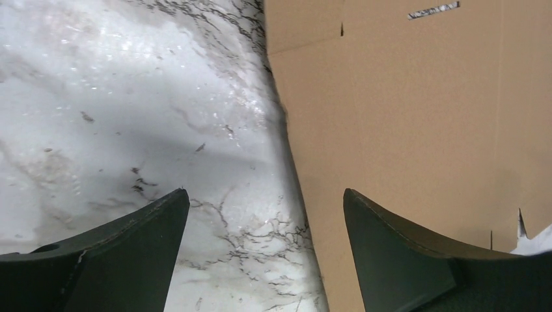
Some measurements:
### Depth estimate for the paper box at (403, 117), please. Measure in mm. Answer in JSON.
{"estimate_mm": 225}

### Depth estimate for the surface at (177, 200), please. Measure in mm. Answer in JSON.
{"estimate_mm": 132}

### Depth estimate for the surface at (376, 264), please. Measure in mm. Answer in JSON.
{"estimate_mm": 101}

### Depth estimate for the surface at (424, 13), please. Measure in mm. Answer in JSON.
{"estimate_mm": 210}

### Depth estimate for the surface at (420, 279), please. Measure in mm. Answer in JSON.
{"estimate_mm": 71}

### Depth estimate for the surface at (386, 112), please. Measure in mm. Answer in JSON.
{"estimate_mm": 215}

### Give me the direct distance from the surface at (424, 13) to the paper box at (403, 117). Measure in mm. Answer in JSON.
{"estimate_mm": 78}

